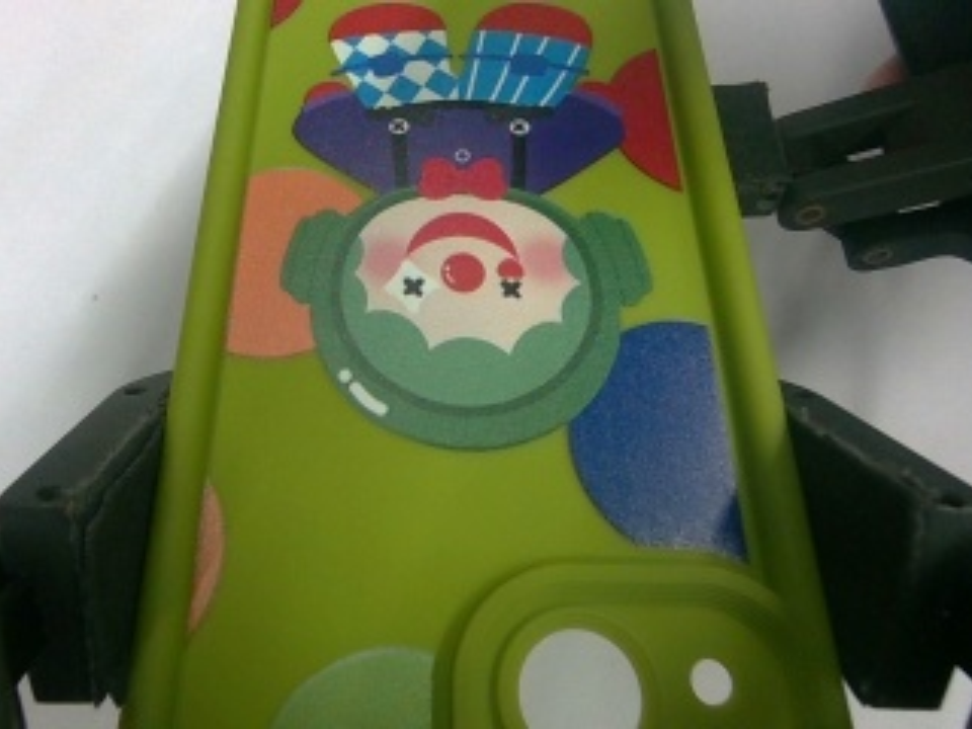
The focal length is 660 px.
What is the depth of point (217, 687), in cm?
6.3
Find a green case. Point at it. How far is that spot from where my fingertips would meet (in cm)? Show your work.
Where the fingertips would meet: pixel (457, 402), depth ≈ 11.2 cm
Green case: pixel (481, 539), depth ≈ 6.7 cm
Forward = object depth - fingertip depth = 6.7 - 11.2 = -4.5 cm
Right of the fingertips ≈ -0.2 cm
Down from the fingertips ≈ 1.1 cm
Straight-line distance = sqrt(forward^2 + right^2 + down^2) = sqrt((-4.5)^2 + (-0.2)^2 + 1.1^2) = 4.6 cm
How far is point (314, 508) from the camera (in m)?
0.07
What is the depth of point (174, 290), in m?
0.17
